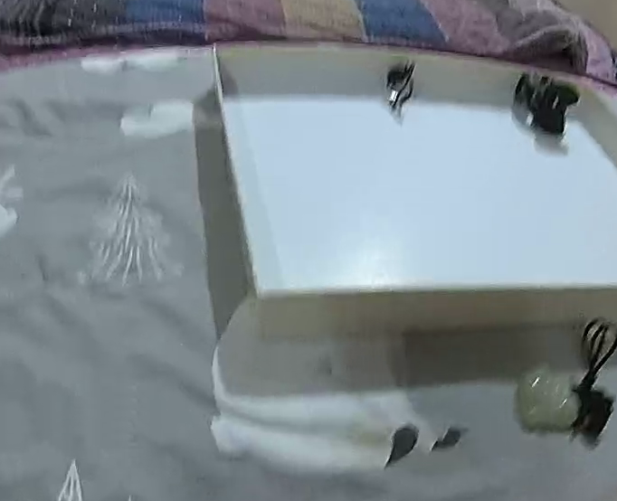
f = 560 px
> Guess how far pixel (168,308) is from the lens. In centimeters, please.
25.6
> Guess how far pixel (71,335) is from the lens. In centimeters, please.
23.8
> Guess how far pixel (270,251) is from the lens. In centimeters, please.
28.9
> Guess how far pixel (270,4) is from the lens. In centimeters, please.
110.6
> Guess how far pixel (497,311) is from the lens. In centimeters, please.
26.1
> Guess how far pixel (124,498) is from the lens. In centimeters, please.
18.9
